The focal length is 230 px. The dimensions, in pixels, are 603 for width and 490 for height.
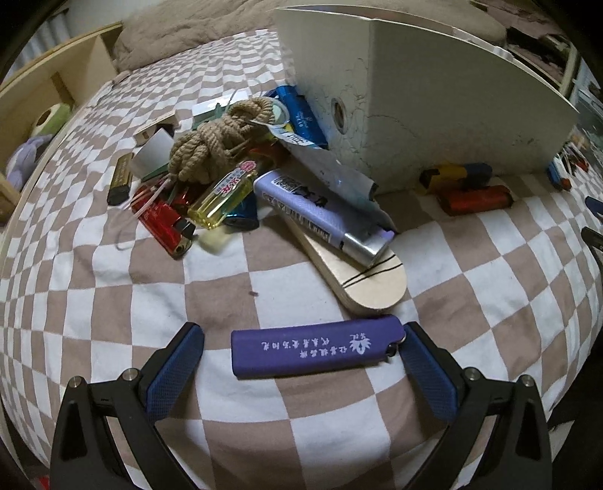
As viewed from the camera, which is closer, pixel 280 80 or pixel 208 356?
pixel 208 356

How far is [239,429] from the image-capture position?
0.08 meters

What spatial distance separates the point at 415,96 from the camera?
0.08m

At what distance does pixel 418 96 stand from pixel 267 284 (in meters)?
0.12

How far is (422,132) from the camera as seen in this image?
0.10 metres

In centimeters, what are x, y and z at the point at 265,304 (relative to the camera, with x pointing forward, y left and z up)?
(11.1, 1.6, -2.3)

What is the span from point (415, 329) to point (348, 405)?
45 mm

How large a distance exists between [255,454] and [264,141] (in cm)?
17.9

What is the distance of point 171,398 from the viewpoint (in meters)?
0.07

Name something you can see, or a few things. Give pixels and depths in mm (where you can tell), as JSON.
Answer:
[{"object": "white shoe box", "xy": [407, 102], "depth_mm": 84}, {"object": "purple lighter", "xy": [315, 349], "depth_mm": 90}, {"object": "lilac lighter", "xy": [321, 212], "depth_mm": 109}, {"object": "rope knot", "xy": [223, 138]}]

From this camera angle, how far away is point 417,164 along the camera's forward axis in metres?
0.13

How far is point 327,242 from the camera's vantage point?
11.3cm

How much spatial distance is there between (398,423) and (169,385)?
0.322ft

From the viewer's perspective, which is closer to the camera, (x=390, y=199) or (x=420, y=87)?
(x=420, y=87)

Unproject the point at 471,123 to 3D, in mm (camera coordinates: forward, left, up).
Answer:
(95, -107, 84)

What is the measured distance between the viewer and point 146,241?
0.433 feet

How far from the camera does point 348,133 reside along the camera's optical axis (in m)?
0.12

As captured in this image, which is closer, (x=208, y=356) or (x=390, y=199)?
(x=208, y=356)
